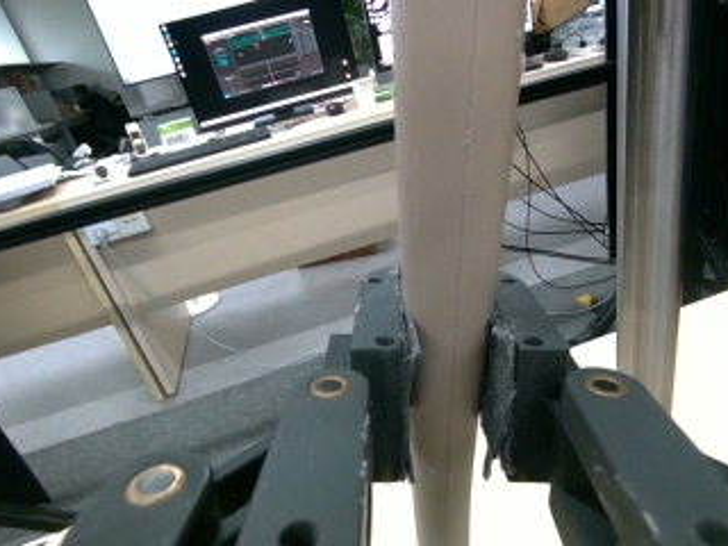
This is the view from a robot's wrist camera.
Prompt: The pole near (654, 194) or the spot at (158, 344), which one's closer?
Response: The pole near (654, 194).

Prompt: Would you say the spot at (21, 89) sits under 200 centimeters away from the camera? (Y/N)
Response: N.

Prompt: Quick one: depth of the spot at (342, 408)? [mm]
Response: About 68 millimeters from the camera.

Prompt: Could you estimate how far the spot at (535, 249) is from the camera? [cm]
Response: It's about 202.2 centimeters away.

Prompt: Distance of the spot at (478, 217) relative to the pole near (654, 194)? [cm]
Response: Approximately 9.1 centimeters.

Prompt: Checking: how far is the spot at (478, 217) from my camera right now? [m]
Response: 0.075 meters or so.

